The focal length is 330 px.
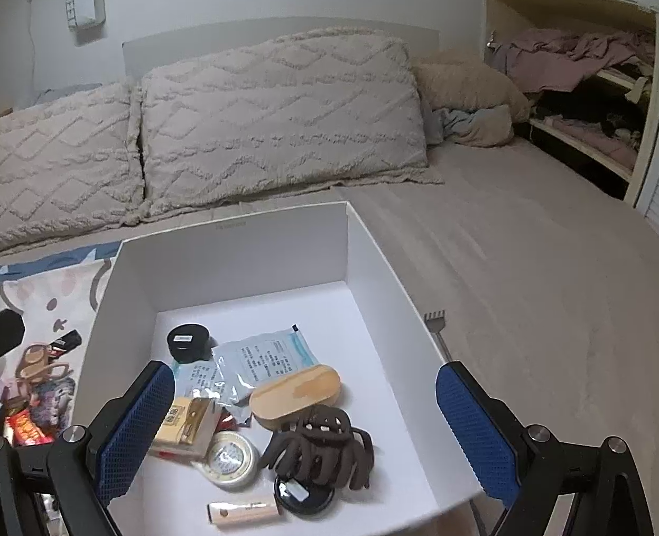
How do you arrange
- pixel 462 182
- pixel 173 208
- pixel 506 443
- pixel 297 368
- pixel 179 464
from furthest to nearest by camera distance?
pixel 462 182 → pixel 173 208 → pixel 297 368 → pixel 179 464 → pixel 506 443

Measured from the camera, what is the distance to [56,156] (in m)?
0.510

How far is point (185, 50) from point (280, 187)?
71.0cm

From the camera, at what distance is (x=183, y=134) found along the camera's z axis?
0.607 metres

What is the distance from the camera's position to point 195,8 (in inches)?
29.68

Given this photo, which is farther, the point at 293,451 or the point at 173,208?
the point at 173,208

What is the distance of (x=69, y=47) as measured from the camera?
26.25 inches

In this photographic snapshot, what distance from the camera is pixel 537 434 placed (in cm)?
6.5

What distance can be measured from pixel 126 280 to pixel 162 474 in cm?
20.1

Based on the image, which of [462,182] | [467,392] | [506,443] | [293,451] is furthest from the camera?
[462,182]

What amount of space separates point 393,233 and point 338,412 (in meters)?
0.358

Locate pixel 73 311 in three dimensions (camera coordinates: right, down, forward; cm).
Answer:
(-36.6, 6.2, 36.0)

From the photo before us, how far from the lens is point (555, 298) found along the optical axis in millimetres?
404

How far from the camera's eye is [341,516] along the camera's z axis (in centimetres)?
20.6

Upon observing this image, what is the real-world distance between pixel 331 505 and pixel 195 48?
1.209 metres

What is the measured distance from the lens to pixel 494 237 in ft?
1.730

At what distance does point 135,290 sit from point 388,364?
0.930 ft

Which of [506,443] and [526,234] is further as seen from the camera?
[526,234]

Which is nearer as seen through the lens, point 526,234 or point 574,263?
point 574,263

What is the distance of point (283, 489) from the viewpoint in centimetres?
20.9

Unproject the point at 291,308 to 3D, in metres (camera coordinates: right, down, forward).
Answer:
(-0.045, 0.048, 0.383)

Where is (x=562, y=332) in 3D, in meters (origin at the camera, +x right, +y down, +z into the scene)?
(0.317, 0.084, 0.354)

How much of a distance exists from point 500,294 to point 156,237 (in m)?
0.444
